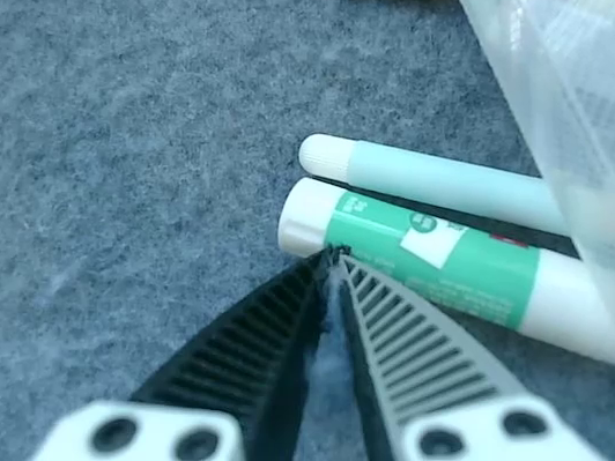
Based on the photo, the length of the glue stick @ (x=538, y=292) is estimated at 0.073m.
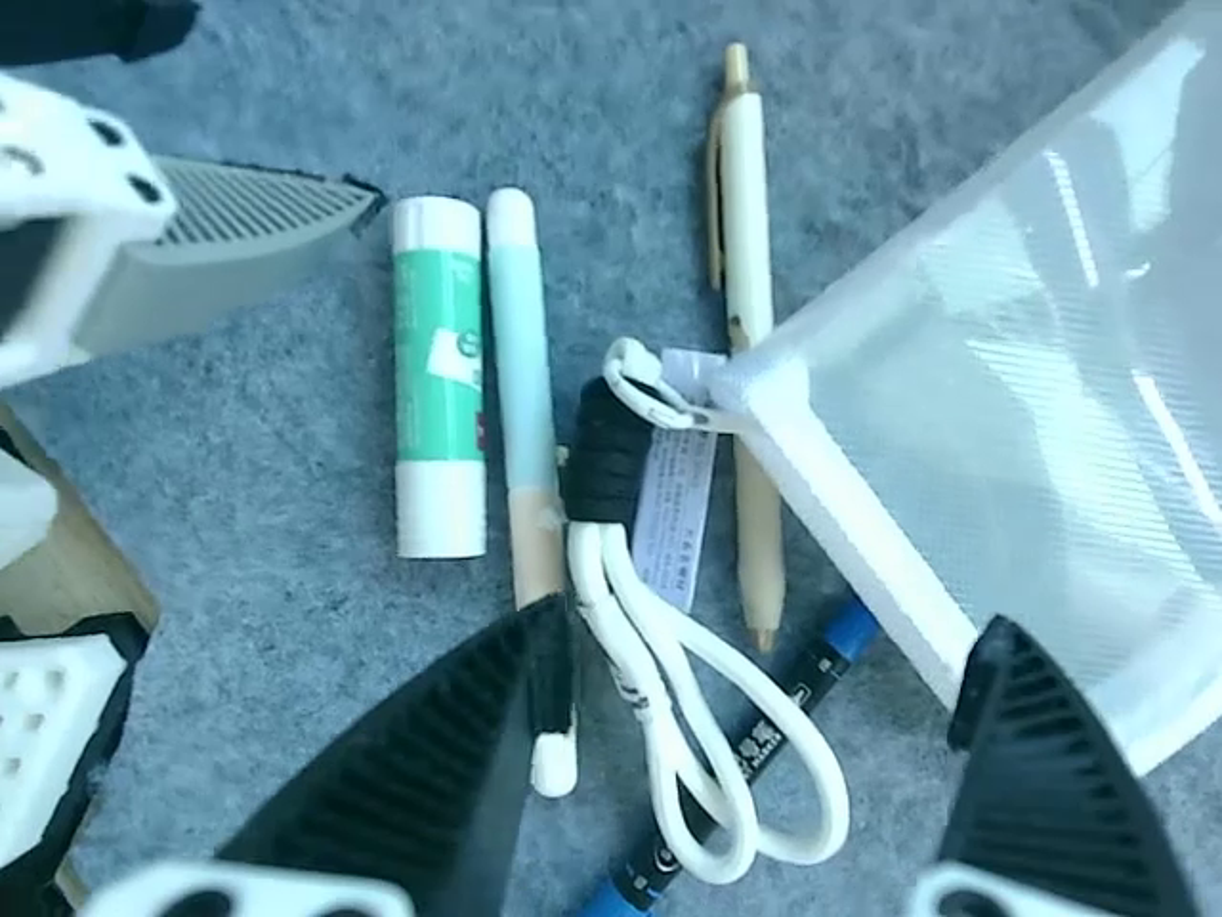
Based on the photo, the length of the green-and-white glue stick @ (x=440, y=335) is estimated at 0.079m.
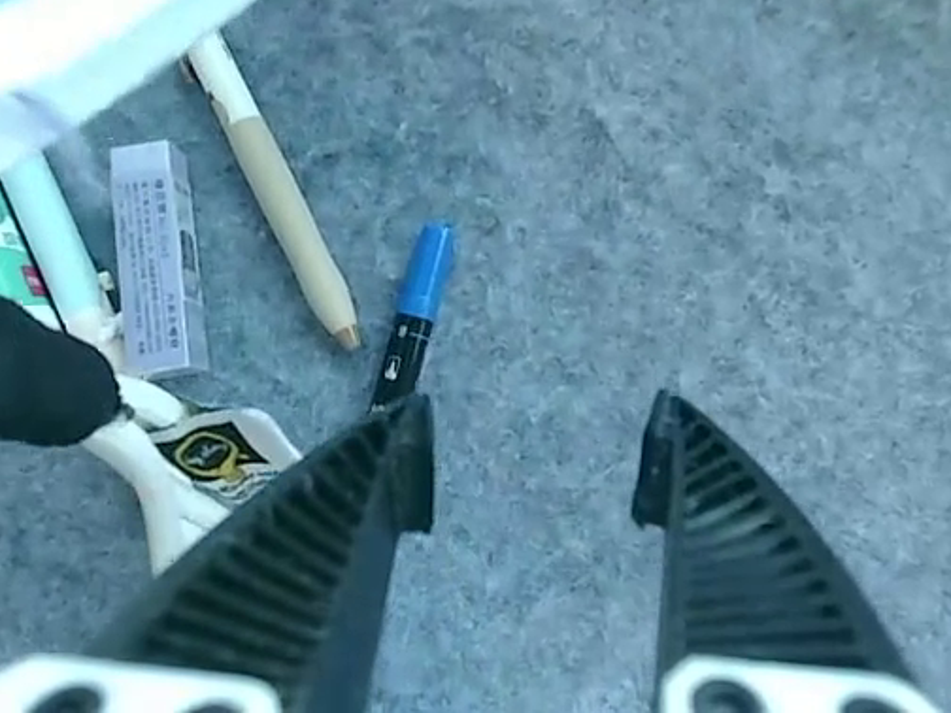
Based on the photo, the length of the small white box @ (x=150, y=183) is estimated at 0.059m.
